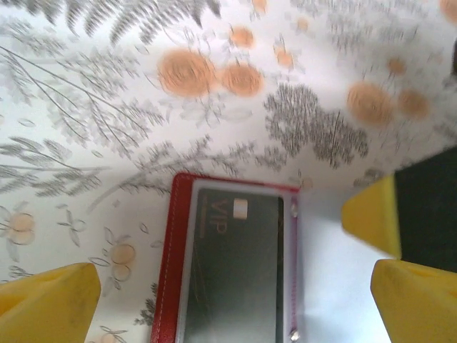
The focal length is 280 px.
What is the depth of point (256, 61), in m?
0.22
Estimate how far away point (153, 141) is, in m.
0.18
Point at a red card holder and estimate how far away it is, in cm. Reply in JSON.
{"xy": [167, 304], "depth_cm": 15.3}
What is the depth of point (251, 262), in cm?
16.5
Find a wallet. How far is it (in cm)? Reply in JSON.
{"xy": [262, 266], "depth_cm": 16.5}
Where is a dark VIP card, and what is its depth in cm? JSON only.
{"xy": [235, 287], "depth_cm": 15.9}
